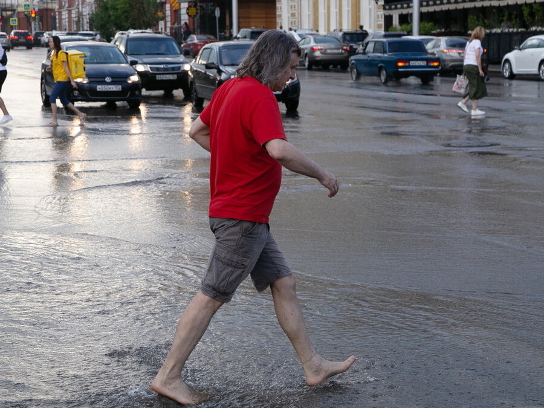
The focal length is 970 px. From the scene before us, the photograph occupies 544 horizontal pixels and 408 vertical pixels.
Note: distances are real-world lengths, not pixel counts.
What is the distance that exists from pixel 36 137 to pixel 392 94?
12889 millimetres

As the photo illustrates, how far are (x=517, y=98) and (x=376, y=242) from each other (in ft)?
56.0

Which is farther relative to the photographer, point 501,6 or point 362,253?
point 501,6

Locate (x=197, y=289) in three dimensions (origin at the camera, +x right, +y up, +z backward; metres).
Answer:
(-0.46, -0.53, -5.96)

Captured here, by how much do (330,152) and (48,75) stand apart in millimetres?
11235

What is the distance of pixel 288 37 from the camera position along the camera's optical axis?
415 cm

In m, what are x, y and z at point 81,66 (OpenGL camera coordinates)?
(-3.68, 2.65, -18.62)

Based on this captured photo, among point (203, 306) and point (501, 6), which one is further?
point (501, 6)

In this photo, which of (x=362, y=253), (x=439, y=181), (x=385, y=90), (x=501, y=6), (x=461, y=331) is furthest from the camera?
(x=501, y=6)

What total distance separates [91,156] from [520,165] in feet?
18.2

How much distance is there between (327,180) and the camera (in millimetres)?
4081

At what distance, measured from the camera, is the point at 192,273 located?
6362 mm

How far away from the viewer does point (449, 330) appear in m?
5.13

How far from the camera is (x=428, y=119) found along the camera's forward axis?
18.1 m

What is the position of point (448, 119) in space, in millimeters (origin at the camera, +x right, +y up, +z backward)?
(3279, 1564, -18007)

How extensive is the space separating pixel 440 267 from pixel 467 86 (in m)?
13.5

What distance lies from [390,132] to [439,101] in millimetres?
7633

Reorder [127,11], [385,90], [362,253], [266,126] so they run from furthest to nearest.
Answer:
[127,11] → [385,90] → [362,253] → [266,126]

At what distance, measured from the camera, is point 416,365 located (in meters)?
4.59

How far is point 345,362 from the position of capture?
4.39 meters

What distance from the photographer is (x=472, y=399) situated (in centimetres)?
414

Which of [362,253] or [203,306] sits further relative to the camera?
[362,253]

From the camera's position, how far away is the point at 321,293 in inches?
231
